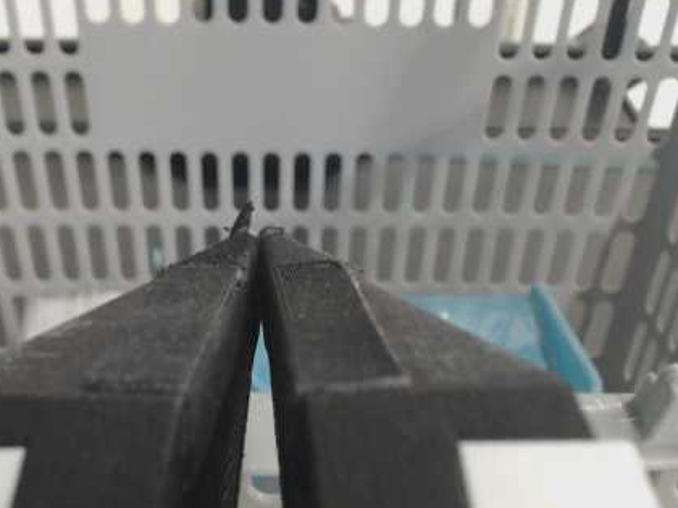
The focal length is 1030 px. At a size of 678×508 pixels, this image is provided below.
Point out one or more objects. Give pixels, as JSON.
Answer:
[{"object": "dustpan", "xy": [501, 321]}]

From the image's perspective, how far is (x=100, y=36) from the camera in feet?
1.373

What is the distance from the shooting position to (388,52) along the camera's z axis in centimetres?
43.7

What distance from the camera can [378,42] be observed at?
0.433 metres

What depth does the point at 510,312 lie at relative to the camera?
1.632 ft
